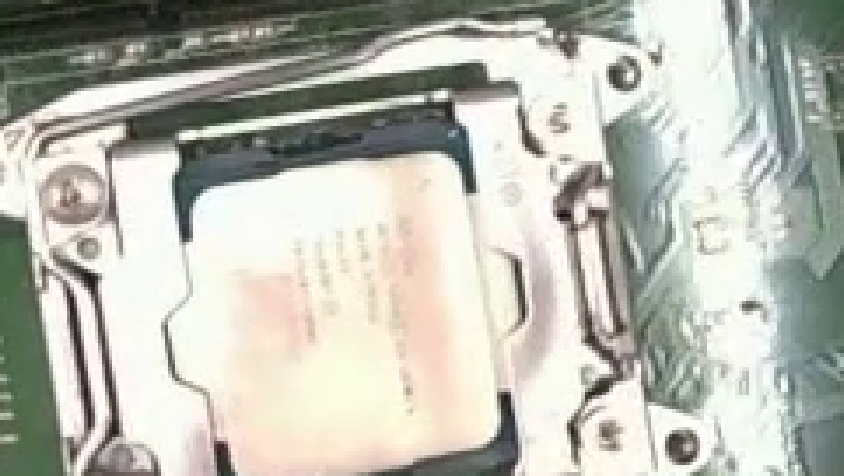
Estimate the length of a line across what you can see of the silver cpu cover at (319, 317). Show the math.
Physical span: about 8.2 cm
Endpoints: (52, 363), (617, 266)
Span in the image = sqrt((617 - 52)^2 + (363 - 266)^2) = 573 px
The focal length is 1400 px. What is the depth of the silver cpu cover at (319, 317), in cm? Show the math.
Depth = focal length * physical span / span in the image = 1400 * 8.2 / 573 = 20.0 cm
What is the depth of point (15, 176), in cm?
19.6
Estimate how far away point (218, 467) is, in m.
0.193
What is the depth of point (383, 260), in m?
0.194
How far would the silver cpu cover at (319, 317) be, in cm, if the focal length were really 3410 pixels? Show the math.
Depth = focal length * physical span / span in the image = 3410 * 8.2 / 573 = 48.8 cm
